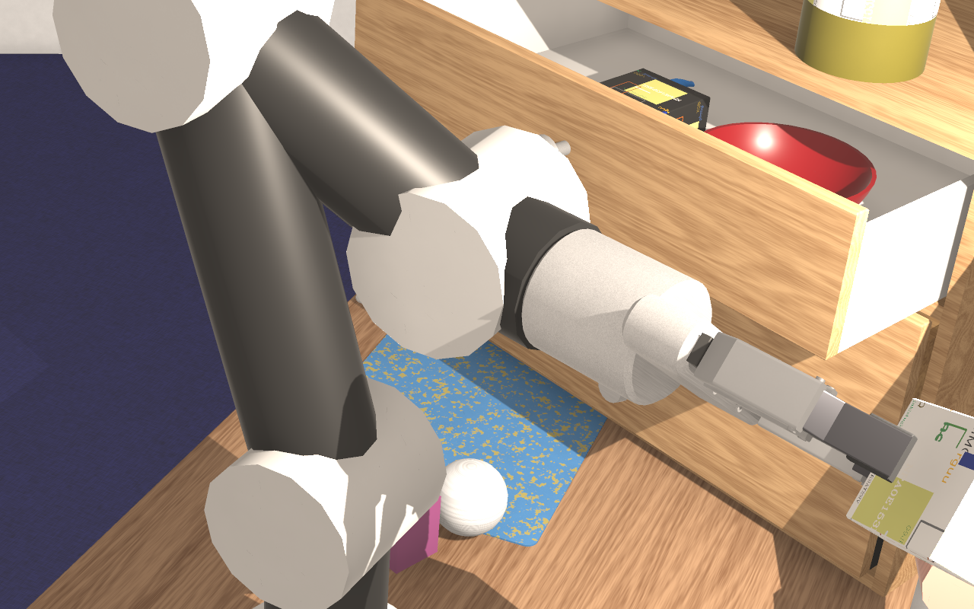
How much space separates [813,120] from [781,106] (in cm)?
3.2

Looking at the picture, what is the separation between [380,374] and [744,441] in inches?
12.90

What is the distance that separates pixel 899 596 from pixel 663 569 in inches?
6.74

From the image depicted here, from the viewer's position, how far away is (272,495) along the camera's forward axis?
2.852 feet

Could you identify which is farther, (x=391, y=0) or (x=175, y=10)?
(x=391, y=0)

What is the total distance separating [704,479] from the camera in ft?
4.038

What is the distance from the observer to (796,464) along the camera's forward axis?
113.4cm

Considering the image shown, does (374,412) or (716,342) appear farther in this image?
(374,412)

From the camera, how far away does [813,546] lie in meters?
1.147

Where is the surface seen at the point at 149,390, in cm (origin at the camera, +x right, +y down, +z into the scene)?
(-52.0, 13.3, 241.2)

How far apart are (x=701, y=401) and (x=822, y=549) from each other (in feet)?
0.463

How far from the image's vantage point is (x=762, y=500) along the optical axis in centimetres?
117.2

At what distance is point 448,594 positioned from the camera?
1098mm

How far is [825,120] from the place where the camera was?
1250 millimetres

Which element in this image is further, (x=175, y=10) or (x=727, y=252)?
(x=727, y=252)

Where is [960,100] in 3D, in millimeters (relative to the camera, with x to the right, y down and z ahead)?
(307, -132, 1013)

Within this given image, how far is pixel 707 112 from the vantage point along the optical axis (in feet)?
3.944

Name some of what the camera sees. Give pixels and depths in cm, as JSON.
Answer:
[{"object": "ball", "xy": [472, 497], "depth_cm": 111.8}]
